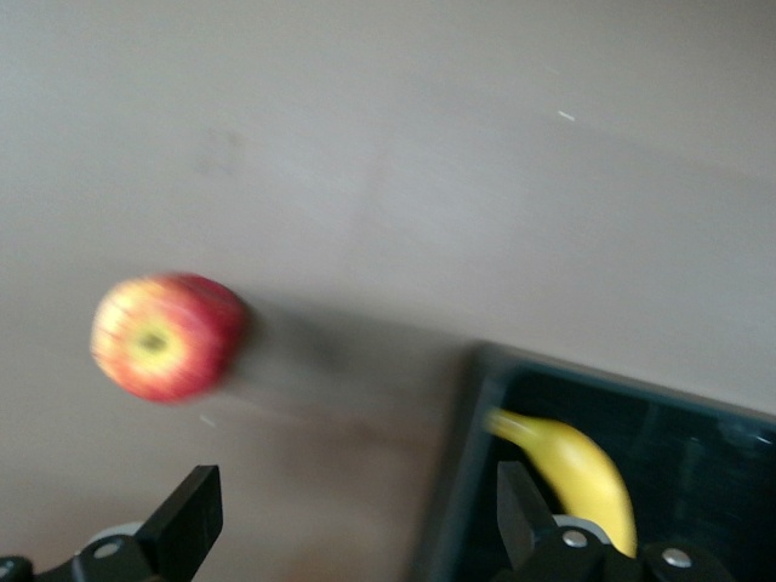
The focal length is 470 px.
If I draw an arrow from the banana @ (570, 466) to the gripper, does it point left or right? -> left
Swinging the camera to the left, is the banana @ (570, 466) lost from view earlier or later than the middle of the current shot? -> earlier
Seen from the wrist camera, if a straight sideways move brings the gripper against the apple @ (164, 338), which side of the apple @ (164, 338), left or right, gets touched? -> right
